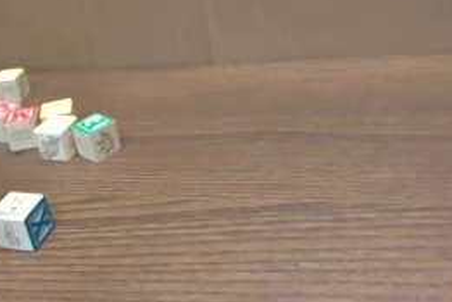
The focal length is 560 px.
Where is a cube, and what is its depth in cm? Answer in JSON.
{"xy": [97, 130], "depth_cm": 49.0}
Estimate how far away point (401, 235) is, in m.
0.358
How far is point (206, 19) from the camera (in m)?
0.634
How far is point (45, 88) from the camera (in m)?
0.667
